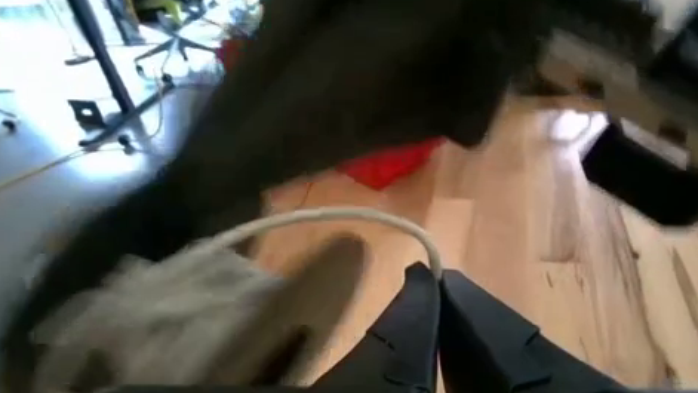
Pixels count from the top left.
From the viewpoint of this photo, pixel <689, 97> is 102 millimeters away.
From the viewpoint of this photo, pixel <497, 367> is 61 millimeters away.
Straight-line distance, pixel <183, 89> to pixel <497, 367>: 3411 millimeters.
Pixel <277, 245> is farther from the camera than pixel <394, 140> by 322 millimeters.
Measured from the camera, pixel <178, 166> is 94 millimeters away.
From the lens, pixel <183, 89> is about 3213 millimeters away.
